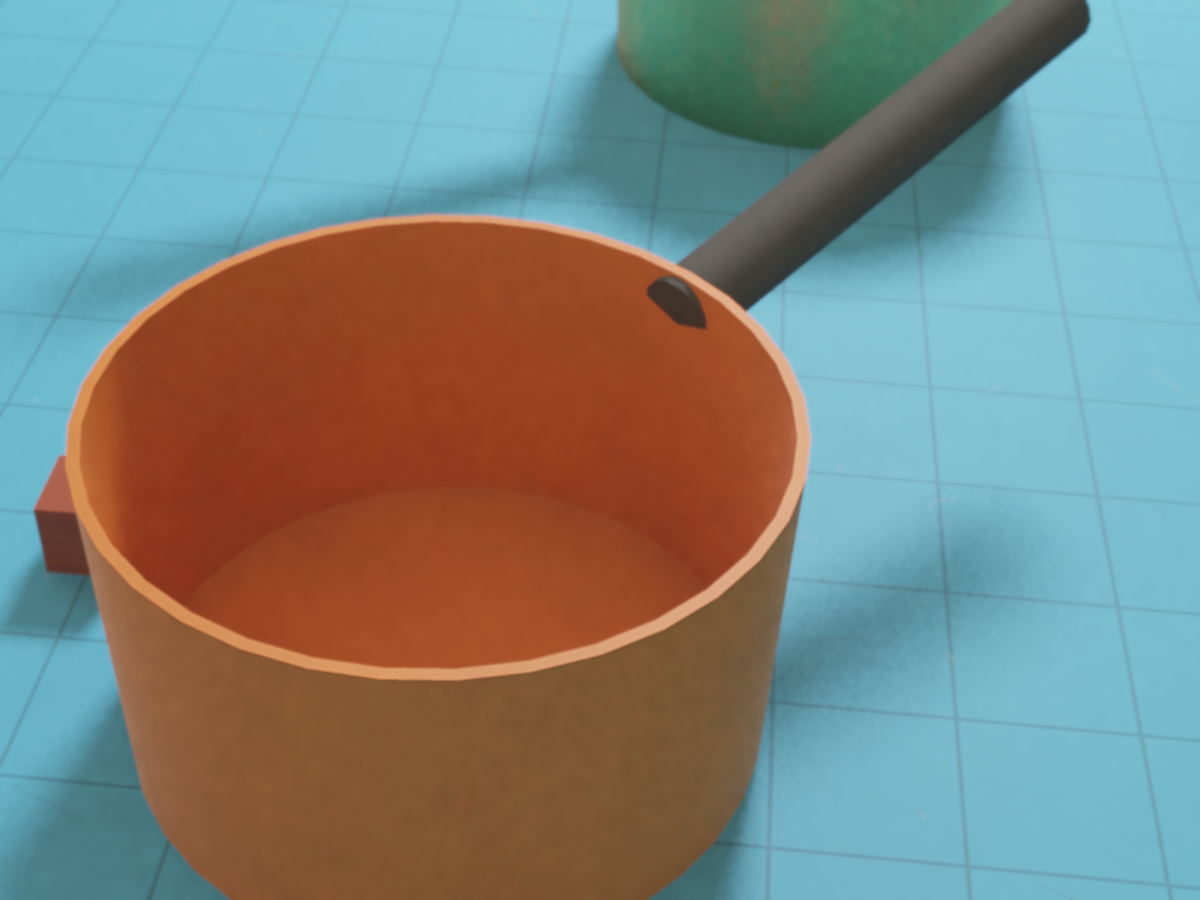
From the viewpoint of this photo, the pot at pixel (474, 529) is 53 centimeters away.
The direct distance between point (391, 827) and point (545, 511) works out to 16 centimeters.
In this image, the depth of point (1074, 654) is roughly 50 centimeters.
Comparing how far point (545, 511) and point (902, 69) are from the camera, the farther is point (902, 69).
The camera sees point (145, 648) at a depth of 39 centimeters.
